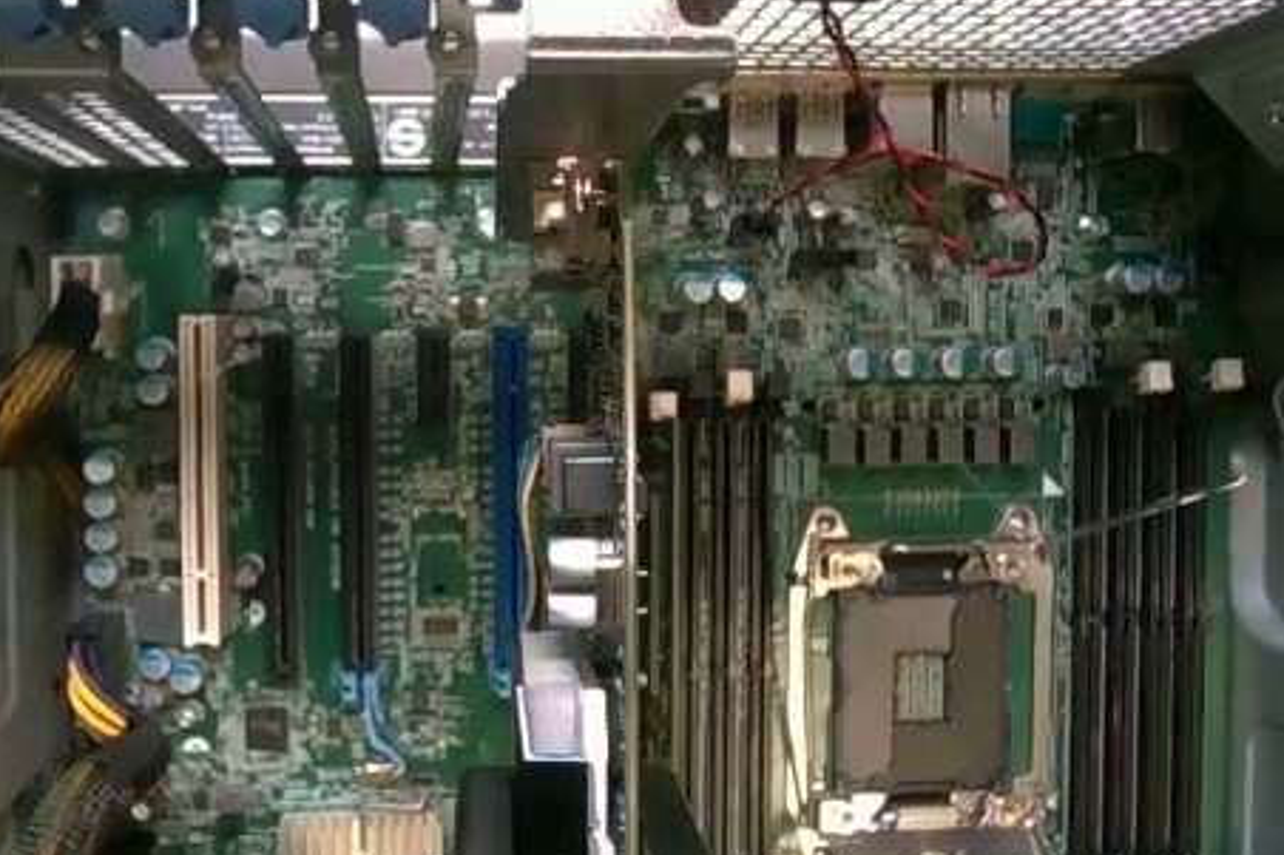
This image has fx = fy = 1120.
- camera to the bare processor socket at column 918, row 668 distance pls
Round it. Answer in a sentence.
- From where the picture was taken, the bare processor socket at column 918, row 668 is about 31 cm away.
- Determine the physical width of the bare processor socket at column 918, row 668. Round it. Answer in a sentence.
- From the image, the width of the bare processor socket at column 918, row 668 is estimated at 5 cm.
